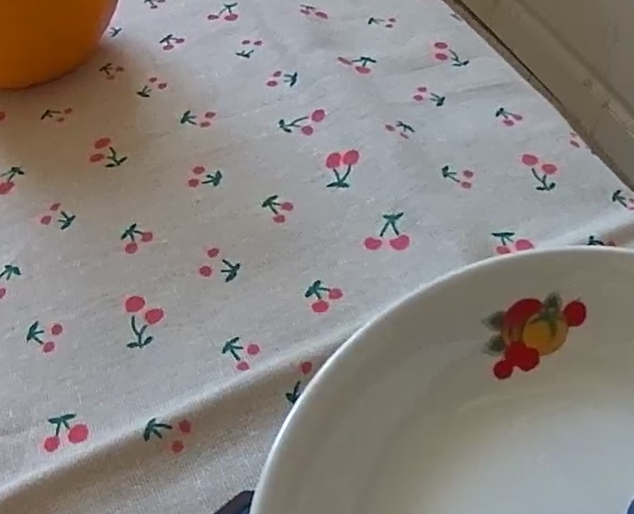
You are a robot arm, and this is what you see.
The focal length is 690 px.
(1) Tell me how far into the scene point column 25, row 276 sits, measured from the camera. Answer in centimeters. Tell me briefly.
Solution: The estimated depth of point column 25, row 276 from the camera is 21.5cm.
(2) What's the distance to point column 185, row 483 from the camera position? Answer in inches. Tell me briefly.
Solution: Point column 185, row 483 lies at roughly 6.8in from the camera.
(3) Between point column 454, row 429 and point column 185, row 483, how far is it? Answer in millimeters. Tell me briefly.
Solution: Measured in 3D, the distance from point column 185, row 483 to point column 454, row 429 is 72mm.
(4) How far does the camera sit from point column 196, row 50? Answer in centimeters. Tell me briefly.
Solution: The estimated depth of point column 196, row 50 from the camera is 29.0cm.
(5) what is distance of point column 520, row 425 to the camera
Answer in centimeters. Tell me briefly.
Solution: Point column 520, row 425 is at a depth of 16.6cm.
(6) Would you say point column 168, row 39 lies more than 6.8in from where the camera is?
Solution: yes
